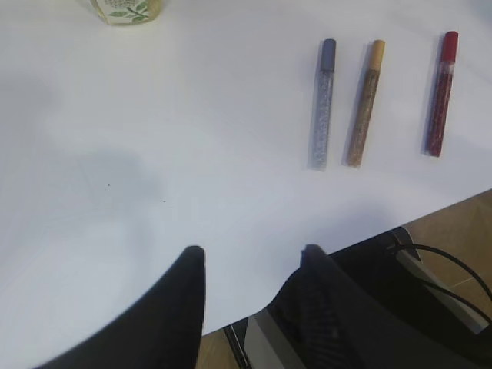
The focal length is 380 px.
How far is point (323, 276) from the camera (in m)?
0.096
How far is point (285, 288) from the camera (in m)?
0.362
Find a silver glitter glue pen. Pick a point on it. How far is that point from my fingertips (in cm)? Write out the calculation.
Where the fingertips would meet: pixel (253, 272), depth ≈ 12.0 cm
Silver glitter glue pen: pixel (318, 149), depth ≈ 36.7 cm
Ahead = object depth - fingertip depth = 36.7 - 12.0 = 24.7 cm
Right of the fingertips ≈ 6.8 cm
Down from the fingertips ≈ -5.4 cm
Straight-line distance = sqrt(ahead^2 + right^2 + down^2) = sqrt(24.7^2 + 6.8^2 + (-5.4)^2) = 26.2 cm
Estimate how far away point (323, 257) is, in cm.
10.8
